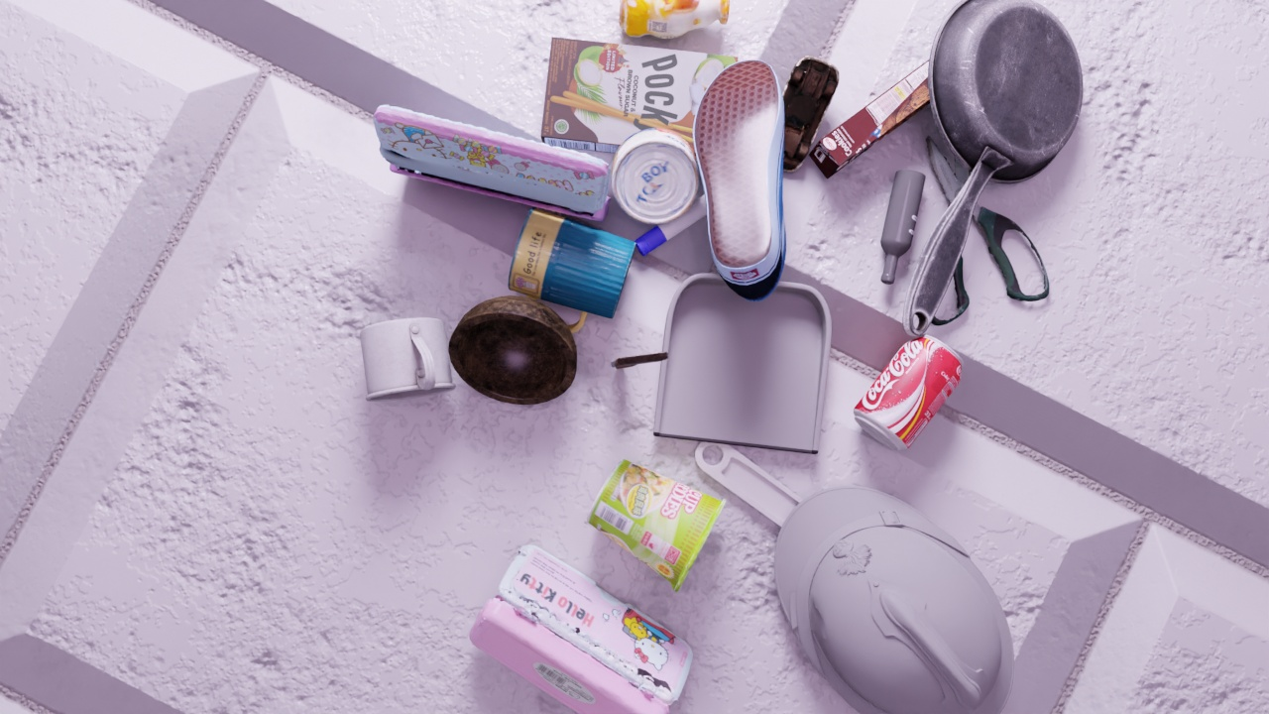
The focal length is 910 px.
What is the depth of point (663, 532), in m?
0.815
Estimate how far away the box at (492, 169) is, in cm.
84.9
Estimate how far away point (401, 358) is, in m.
0.823
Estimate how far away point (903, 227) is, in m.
0.894
